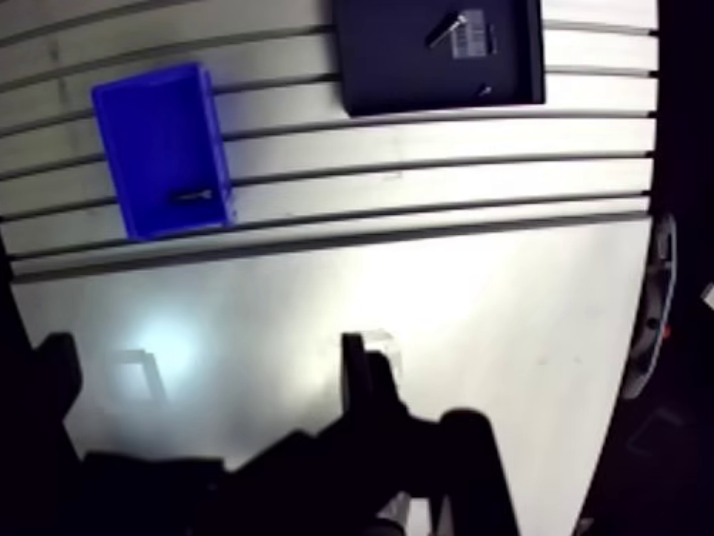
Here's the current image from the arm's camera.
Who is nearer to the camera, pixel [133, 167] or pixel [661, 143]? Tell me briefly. pixel [133, 167]
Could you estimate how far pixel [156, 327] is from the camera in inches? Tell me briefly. Looks like 23.7 inches.
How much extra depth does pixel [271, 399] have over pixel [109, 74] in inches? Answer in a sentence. Depth difference is 6.7 inches.
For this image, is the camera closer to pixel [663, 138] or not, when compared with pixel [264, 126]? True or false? false
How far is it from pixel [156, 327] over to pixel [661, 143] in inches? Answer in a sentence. I get 66.0 inches.
